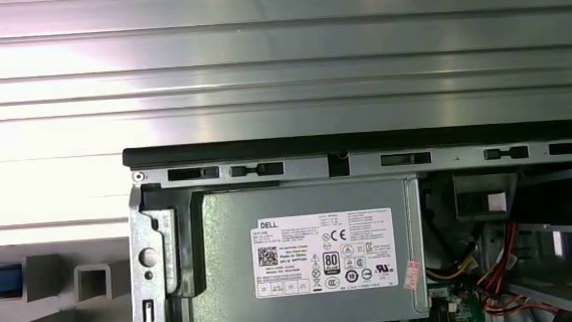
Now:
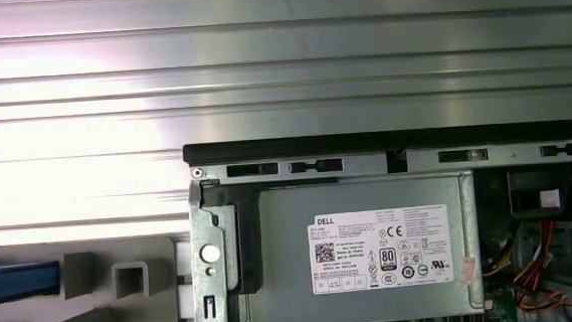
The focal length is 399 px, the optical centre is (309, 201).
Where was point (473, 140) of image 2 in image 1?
[417, 143]
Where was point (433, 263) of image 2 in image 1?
[377, 267]
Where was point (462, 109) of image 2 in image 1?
[431, 110]
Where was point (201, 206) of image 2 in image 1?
[141, 210]
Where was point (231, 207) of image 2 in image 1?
[171, 211]
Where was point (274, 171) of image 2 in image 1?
[216, 175]
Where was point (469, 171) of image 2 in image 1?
[414, 174]
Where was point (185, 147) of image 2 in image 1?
[124, 151]
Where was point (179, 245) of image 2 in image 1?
hidden
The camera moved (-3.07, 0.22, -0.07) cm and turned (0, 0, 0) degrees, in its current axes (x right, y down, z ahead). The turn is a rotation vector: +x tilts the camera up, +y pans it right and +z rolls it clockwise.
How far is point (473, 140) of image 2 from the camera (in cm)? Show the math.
Match in image 1: (417, 143)
Lens distortion: small
Without the rotation = (417, 143) rotated by (0, 0, 0) degrees = (417, 143)
Disparity in x = 417 - 473 = -56 px
Pixels from centre = 417 - 309 = 108 px
Depth = (focal length * move right - pixels from centre * move ahead) / disparity = (399 * (-3.07) - 108 * (-0.07)) / (-56) = (-1224.93 - (-7.56)) / (-56) = -1217.37 / (-56) = 21.7 cm
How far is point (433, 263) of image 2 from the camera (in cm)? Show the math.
Match in image 1: (377, 267)
Lens distortion: small
Without the rotation = (377, 267) rotated by (0, 0, 0) degrees = (377, 267)
Disparity in x = 377 - 433 = -56 px
Pixels from centre = 377 - 309 = 68 px
Depth = (focal length * move right - pixels from centre * move ahead) / disparity = (399 * (-3.07) - 68 * (-0.07)) / (-56) = (-1224.93 - (-4.76)) / (-56) = -1220.17 / (-56) = 21.8 cm
